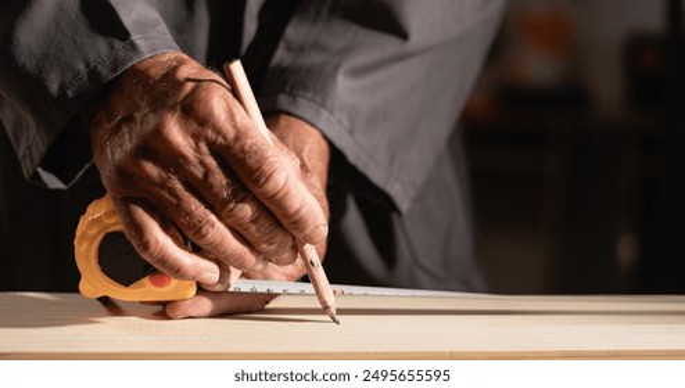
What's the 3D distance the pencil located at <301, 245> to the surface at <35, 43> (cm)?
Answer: 21cm
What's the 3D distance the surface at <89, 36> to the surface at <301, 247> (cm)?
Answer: 19cm
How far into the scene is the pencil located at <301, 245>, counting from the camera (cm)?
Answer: 90cm
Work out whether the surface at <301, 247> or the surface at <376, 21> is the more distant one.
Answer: The surface at <376, 21>
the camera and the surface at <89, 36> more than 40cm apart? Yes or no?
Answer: Yes
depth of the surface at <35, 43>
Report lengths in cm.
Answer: 95cm
